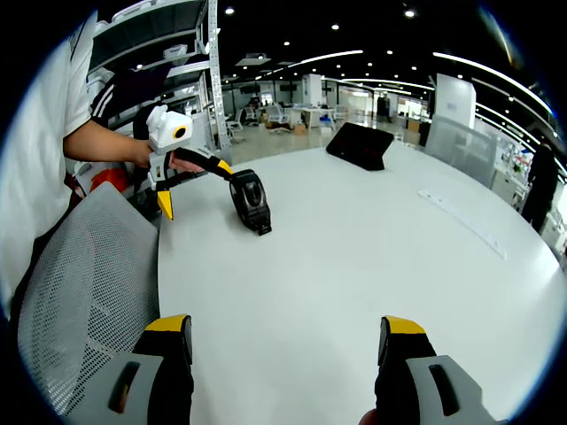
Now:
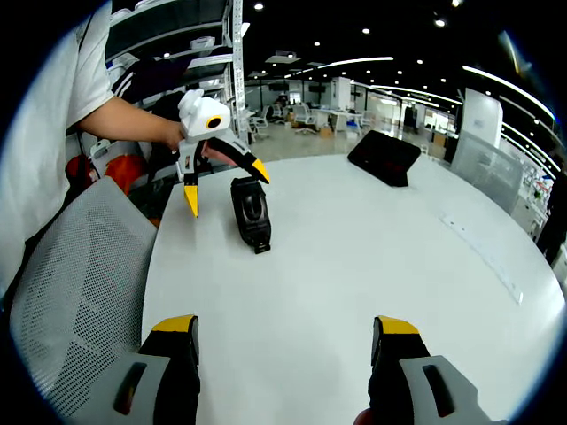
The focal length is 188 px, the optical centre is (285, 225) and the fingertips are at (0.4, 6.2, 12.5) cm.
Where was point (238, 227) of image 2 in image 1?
[239, 216]
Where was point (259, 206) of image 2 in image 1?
[258, 193]
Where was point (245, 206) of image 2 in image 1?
[247, 193]
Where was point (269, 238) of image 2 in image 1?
[270, 221]
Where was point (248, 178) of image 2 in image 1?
[245, 170]
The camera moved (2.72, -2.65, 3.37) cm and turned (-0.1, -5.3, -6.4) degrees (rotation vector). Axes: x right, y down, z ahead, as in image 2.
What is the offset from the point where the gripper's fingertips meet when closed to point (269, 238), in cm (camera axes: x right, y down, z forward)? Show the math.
Same point in image 1: (270, 221)
Lens distortion: small
With the camera's turn undone = (270, 221) rotated by (0.1, 5.3, 6.4) degrees = (288, 220)
Disparity in x = 288 - 269 = 19 px
Pixels from centre = 288 - 285 = 3 px
Depth = (focal length * move right - pixels from centre * move ahead) / disparity = (188 * 2.72 - 3 * 3.37) / 19 = (511.36 - 10.11) / 19 = 501.25 / 19 = 26.4 cm
Right of the camera = (x - centre x) * depth / focal length = (269 - 285) * 26.4 / 188 = -2.2 cm
Down from the camera = (y - centre y) * depth / focal length = (238 - 225) * 26.4 / 188 = 1.8 cm
Offset = (right, down, depth) - fingertips = (-2.2, 1.8, 26.4) - (0.4, 6.2, 12.5) = (-2.6, -4.4, 13.9) cm
Between the fingers? no
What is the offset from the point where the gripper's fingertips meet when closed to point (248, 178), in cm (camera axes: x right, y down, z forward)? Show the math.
Same point in image 1: (245, 170)
Lens distortion: small
With the camera's turn undone = (245, 170) rotated by (0.1, 5.3, 6.4) degrees = (269, 167)
Disparity in x = 269 - 248 = 21 px
Pixels from centre = 269 - 285 = -16 px
Depth = (focal length * move right - pixels from centre * move ahead) / disparity = (188 * 2.72 - (-16) * 3.37) / 21 = (511.36 - (-53.92)) / 21 = 565.28 / 21 = 26.9 cm
Right of the camera: about -5.6 cm
Down from the camera: about -7.0 cm
Offset = (right, down, depth) - fingertips = (-5.6, -7.0, 26.9) - (0.4, 6.2, 12.5) = (-6.0, -13.2, 14.4) cm
Between the fingers? no
